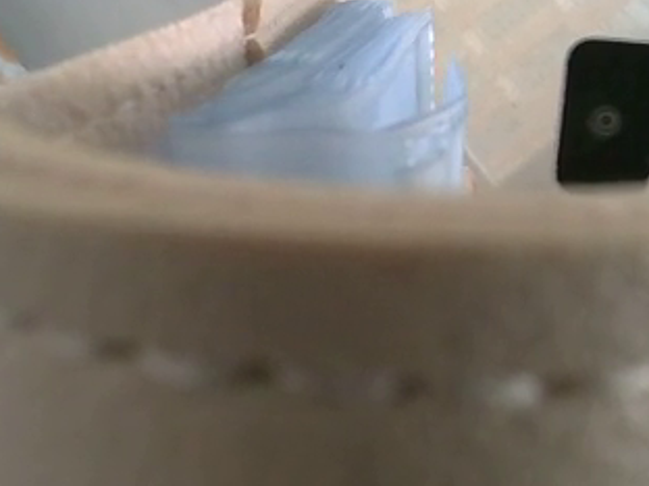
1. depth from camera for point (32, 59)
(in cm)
81.5 cm
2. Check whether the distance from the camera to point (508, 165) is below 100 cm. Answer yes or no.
Yes
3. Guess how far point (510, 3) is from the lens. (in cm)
72.6 cm
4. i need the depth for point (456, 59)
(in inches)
29.3 in
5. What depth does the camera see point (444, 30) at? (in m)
0.743 m
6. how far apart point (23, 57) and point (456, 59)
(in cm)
42.6 cm
